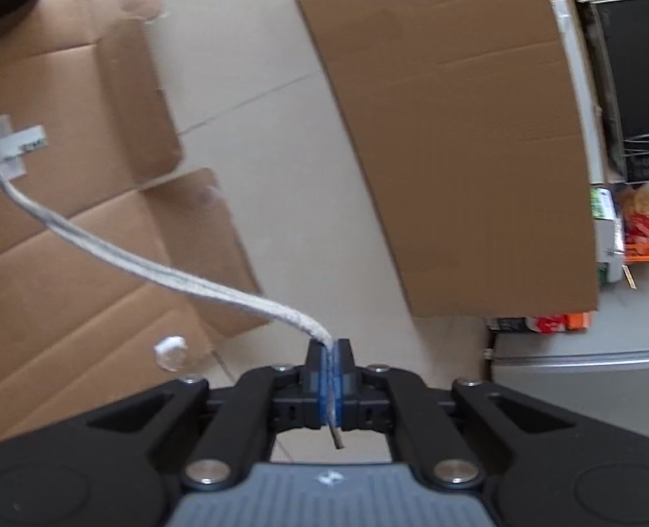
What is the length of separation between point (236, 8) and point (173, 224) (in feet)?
0.91

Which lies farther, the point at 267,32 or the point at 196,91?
the point at 267,32

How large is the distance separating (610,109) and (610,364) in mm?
650

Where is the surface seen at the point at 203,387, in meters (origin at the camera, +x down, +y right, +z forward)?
(0.028, -0.028, 0.091)

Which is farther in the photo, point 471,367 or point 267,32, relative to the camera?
point 471,367

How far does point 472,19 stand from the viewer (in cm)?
41.2

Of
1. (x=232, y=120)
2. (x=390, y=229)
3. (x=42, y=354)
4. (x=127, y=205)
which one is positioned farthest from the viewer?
(x=390, y=229)

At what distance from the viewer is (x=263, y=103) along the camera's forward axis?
451mm

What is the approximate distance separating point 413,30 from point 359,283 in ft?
1.15

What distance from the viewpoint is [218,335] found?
0.36m

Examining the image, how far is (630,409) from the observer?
92.9 centimetres

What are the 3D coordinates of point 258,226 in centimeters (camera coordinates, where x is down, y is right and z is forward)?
(-3.9, -6.9, 43.7)

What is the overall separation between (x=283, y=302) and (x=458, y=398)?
1.258ft

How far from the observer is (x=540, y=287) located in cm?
57.0

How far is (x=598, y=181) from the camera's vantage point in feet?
2.95

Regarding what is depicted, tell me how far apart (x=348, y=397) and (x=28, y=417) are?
0.25m

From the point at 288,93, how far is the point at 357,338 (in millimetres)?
344

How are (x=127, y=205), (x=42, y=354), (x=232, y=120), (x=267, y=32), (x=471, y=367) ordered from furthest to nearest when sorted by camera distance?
(x=471, y=367), (x=267, y=32), (x=232, y=120), (x=127, y=205), (x=42, y=354)

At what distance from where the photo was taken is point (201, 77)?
1.236 ft

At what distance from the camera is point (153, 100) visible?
267 mm

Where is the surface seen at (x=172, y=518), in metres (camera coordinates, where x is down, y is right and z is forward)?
(0.033, -0.019, 0.044)

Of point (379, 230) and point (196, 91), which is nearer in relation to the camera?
point (196, 91)

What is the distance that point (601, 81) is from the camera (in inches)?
30.02
